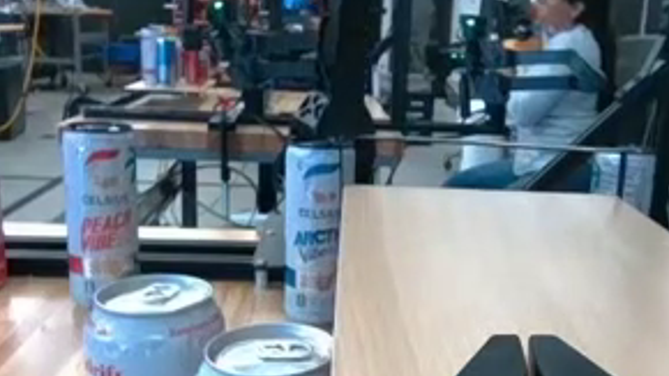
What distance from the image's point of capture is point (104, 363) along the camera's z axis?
0.362m

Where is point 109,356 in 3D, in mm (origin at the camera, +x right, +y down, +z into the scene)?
(-102, 78, 361)

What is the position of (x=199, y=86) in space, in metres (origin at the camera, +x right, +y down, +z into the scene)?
(-0.382, -0.293, 2.318)

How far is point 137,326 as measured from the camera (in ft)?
1.181

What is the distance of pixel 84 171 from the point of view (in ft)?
2.183

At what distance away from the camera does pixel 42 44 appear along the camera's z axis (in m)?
5.144

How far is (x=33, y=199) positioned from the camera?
4.298m

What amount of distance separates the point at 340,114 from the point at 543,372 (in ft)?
2.046

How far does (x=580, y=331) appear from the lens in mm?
266

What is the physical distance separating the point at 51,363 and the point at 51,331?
0.062m

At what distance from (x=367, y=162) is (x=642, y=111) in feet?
0.952

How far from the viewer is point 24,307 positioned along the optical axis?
2.273 ft

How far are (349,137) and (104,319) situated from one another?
0.378 meters

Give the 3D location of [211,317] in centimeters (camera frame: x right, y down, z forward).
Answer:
(-5.9, 6.4, 37.7)

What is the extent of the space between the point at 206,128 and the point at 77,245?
3.875 feet

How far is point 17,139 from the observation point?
17.889 ft

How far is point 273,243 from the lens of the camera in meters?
0.783
